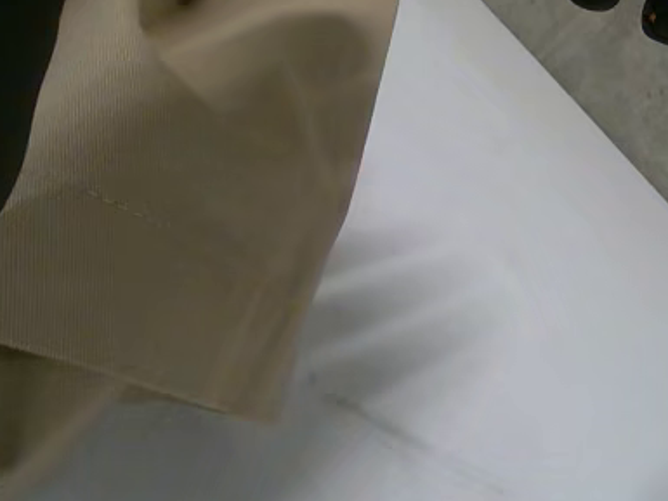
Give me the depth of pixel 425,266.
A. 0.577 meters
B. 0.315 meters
B
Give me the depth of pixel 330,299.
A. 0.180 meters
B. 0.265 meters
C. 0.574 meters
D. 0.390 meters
B
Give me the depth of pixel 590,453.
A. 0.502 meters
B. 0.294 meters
B
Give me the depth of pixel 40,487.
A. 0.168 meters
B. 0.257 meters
A
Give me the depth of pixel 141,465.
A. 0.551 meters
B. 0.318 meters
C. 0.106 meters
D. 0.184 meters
D
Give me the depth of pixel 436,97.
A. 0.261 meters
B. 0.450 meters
B
